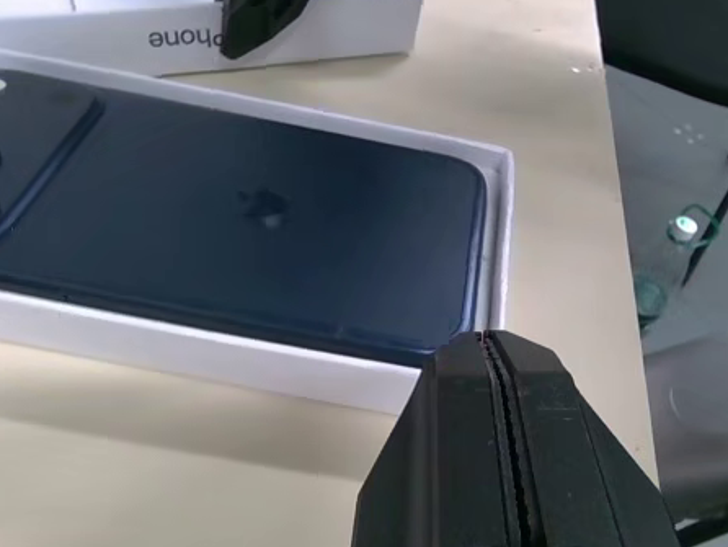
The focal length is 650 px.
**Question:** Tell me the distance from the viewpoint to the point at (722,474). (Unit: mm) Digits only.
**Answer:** 299

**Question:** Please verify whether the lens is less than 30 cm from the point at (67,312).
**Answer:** Yep

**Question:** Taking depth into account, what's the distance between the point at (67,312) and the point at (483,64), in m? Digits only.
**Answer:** 0.197

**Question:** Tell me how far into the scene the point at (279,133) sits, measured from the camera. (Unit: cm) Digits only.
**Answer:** 19.6

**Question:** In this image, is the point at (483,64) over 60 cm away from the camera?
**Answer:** Nope

